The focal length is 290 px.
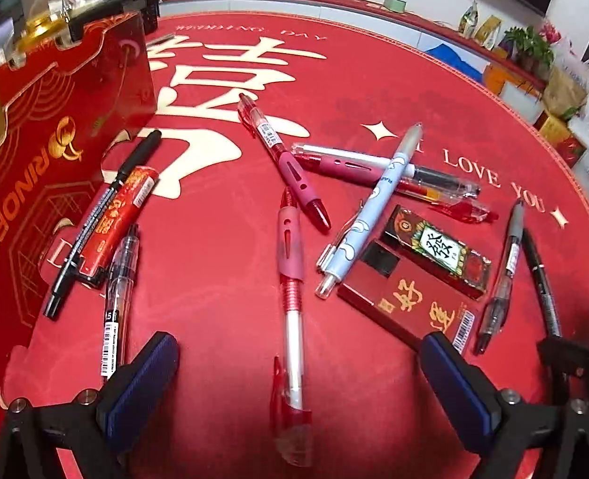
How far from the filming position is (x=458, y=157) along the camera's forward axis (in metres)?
0.203

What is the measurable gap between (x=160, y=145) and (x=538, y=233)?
0.294 meters

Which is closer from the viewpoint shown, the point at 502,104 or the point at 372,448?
the point at 372,448

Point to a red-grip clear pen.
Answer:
(289, 289)

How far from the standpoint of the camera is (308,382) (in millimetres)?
108

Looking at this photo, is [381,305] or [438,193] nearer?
[381,305]

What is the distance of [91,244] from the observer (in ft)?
0.402

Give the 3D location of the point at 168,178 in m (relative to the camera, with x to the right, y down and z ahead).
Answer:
(-0.077, -0.038, 0.163)

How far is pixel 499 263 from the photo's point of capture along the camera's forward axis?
0.489 feet

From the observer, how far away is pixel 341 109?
21.8 cm

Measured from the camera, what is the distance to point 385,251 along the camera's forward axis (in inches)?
5.27

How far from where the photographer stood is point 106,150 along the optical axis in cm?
15.2

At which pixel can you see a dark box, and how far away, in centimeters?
[436, 247], 13.8 centimeters

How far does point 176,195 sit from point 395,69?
0.297 m

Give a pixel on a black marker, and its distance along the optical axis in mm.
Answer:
[92, 218], 131 mm

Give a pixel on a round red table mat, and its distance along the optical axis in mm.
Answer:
(221, 308), 122 mm

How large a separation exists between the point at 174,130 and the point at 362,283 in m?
0.168

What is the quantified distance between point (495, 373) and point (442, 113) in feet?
0.790

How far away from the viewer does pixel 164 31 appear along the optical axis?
0.349m

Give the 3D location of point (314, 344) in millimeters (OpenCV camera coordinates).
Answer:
(9, 45, 117)

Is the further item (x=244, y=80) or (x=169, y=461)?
(x=244, y=80)

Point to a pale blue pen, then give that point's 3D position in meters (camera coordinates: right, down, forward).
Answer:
(371,204), at (0.039, -0.018, 0.143)
